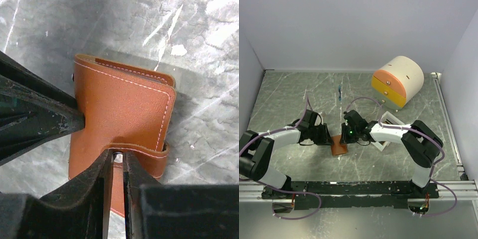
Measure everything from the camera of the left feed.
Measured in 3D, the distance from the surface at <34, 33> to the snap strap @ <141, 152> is 0.129 m.
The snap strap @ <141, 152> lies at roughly 0.144 m from the camera.
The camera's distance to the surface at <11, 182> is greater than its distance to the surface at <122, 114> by 0.141 m.
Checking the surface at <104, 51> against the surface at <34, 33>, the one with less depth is the surface at <104, 51>.
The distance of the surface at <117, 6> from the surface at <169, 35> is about 0.038 m.
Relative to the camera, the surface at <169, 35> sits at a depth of 0.135 m.
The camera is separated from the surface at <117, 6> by 0.146 m.
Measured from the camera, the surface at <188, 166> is 0.153 m away.
